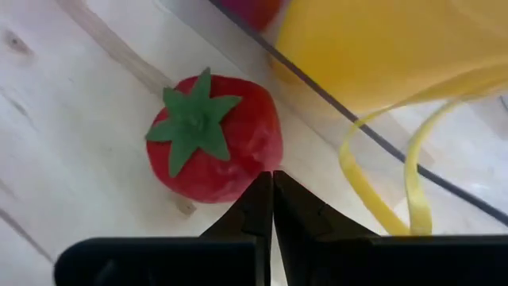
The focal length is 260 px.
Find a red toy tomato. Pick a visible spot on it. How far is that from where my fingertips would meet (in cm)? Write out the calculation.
Where the fingertips would meet: pixel (278, 185), depth: about 10.9 cm
Red toy tomato: pixel (214, 135), depth: about 10.6 cm
Ahead = object depth - fingertip depth = 10.6 - 10.9 = -0.3 cm
Right of the fingertips: about -2.6 cm
Down from the fingertips: about -2.1 cm
Total distance = sqrt(ahead^2 + right^2 + down^2) = sqrt((-0.3)^2 + (-2.6)^2 + (-2.1)^2) = 3.4 cm
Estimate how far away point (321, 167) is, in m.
0.170
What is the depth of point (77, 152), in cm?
16.3
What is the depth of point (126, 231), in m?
0.164
